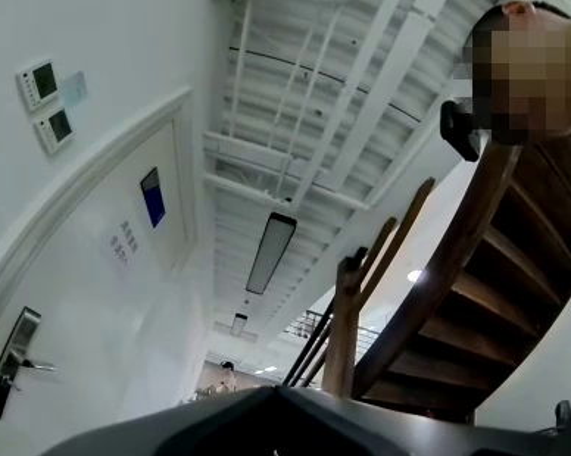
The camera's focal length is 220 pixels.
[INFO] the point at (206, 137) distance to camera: 126 centimetres
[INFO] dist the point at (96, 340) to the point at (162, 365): 122 centimetres
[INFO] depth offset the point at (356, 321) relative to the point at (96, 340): 77 centimetres
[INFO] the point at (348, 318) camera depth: 141 centimetres
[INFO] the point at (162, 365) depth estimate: 152 centimetres
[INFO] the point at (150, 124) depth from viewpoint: 71 centimetres
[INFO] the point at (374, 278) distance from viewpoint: 134 centimetres
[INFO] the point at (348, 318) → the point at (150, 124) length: 152 centimetres
